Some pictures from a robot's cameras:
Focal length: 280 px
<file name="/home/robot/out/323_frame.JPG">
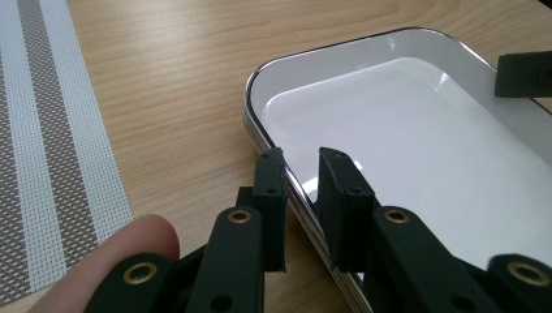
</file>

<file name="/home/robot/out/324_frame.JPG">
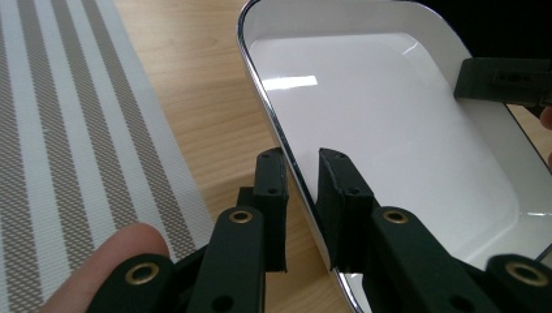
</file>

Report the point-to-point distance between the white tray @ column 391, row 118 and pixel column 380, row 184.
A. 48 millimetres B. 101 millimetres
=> A
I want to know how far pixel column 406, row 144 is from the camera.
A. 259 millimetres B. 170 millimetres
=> B
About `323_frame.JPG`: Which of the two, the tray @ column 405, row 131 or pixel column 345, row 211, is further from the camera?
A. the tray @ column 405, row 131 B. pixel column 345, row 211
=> A
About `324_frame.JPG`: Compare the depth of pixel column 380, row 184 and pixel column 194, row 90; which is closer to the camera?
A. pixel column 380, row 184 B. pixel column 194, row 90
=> A
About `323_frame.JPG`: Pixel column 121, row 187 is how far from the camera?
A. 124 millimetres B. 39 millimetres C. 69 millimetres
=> A
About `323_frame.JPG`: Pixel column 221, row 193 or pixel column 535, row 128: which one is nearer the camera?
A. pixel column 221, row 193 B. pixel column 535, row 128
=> A
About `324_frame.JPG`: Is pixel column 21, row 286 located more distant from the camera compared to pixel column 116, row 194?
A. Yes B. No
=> B
